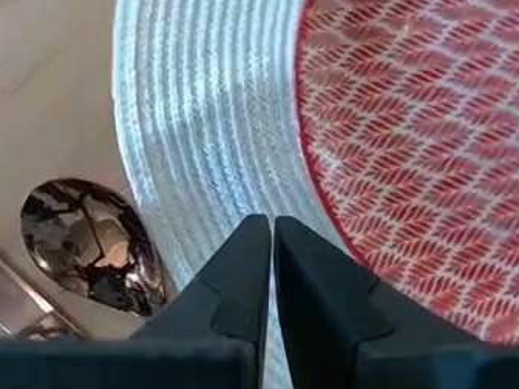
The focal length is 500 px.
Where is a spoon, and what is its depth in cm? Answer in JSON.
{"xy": [90, 249], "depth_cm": 17.9}
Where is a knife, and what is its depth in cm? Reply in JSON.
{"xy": [31, 318], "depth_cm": 19.6}
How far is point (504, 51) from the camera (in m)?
0.204
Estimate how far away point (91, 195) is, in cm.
17.9
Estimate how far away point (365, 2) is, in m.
0.197
